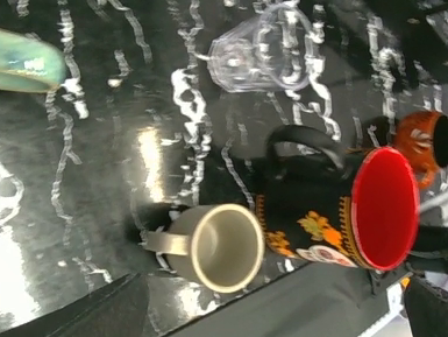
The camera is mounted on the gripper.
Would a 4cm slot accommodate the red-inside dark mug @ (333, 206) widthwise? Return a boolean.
False
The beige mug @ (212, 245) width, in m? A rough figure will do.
0.06m.
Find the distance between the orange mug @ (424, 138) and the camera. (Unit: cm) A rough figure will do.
55cm.
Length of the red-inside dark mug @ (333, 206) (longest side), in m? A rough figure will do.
0.14m.
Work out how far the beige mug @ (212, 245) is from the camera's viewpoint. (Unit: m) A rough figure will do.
0.39m.
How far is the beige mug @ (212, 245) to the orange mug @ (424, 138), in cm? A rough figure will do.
31cm.
